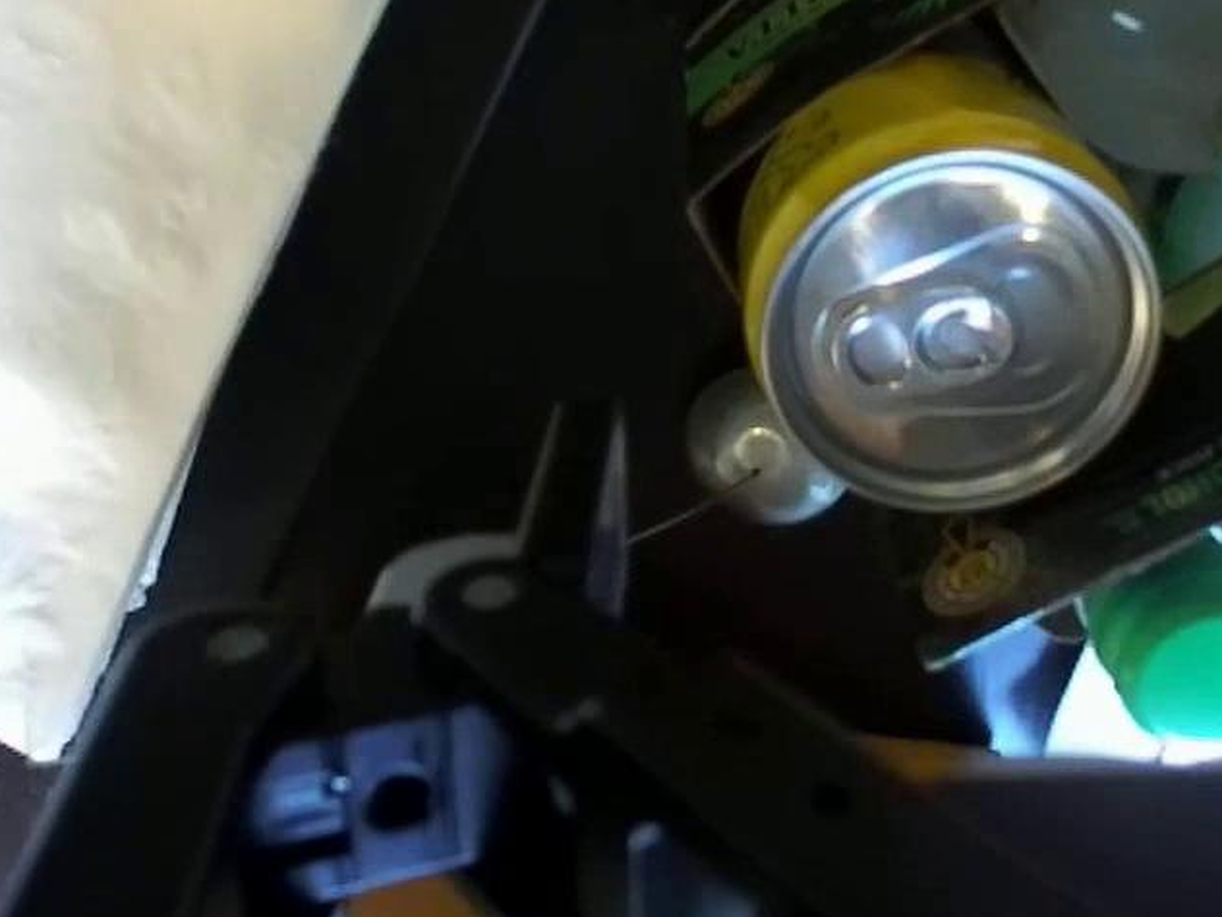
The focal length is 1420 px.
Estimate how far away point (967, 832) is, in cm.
7.9
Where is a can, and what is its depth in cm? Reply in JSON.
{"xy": [952, 298], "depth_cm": 19.2}
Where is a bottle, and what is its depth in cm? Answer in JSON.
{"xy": [1192, 51], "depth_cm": 22.4}
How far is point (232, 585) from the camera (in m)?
0.325
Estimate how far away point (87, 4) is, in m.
0.221
